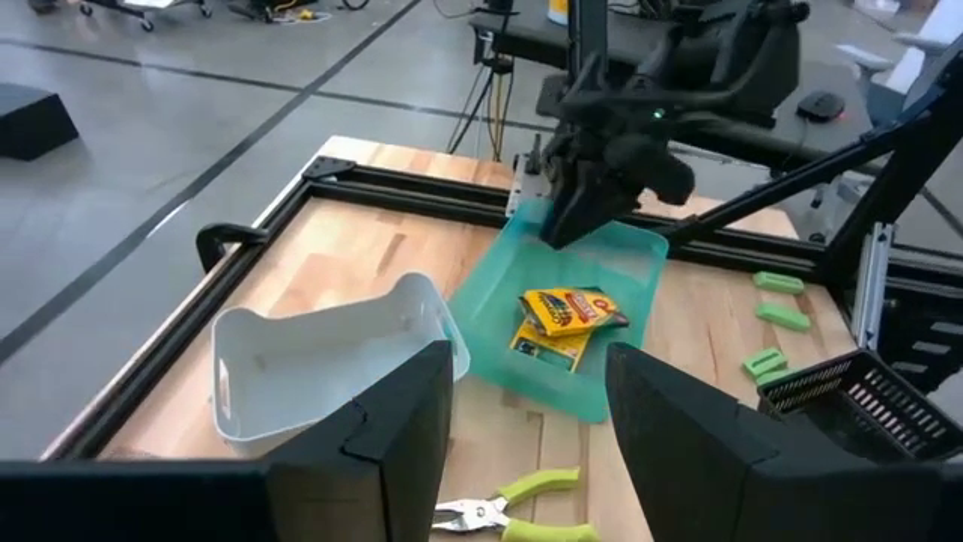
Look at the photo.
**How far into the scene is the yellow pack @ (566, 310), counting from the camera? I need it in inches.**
20.8

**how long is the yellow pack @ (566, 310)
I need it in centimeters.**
10.4

